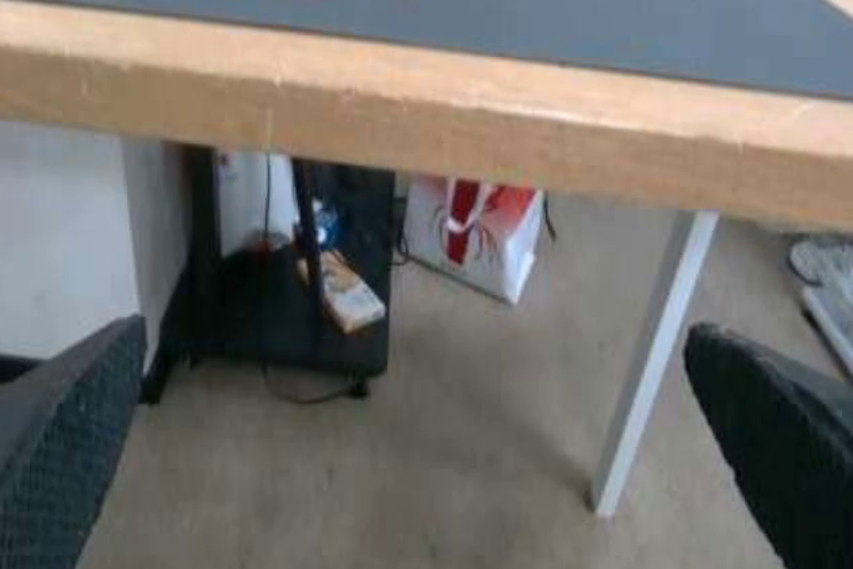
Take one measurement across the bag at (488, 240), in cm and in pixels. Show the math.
Physical span ≈ 29.0 cm
Opposite edges: (404, 226), (534, 248)
Span in the image = sqrt((534 - 404)^2 + (248 - 226)^2) = 132 px
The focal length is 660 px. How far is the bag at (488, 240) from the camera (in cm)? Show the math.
Distance from the camera = focal length * physical span / span in the image = 660 * 29.0 / 132 = 145.0 cm
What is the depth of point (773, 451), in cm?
9.9
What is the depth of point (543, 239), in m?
1.64
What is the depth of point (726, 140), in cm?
20.3
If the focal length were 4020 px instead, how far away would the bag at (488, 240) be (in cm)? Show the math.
Distance from the camera = focal length * physical span / span in the image = 4020 * 29.0 / 132 = 883.2 cm
